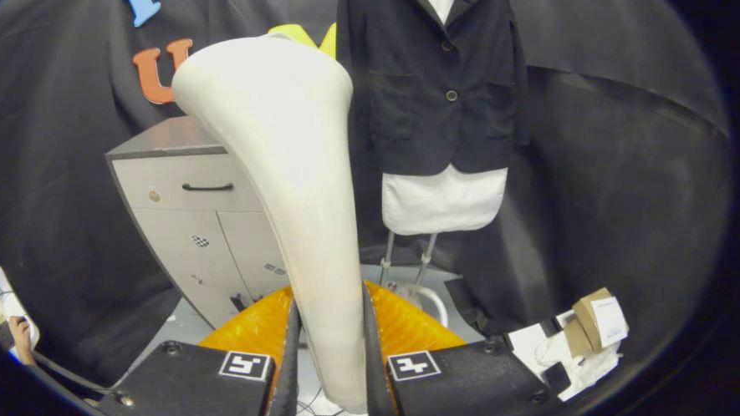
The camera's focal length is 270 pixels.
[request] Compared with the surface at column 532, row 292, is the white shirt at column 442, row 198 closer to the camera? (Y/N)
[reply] Y.
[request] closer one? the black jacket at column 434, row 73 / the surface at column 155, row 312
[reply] The black jacket at column 434, row 73.
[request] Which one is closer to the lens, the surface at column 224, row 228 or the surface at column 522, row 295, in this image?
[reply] The surface at column 224, row 228.
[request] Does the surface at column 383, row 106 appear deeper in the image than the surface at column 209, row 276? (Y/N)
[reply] N.
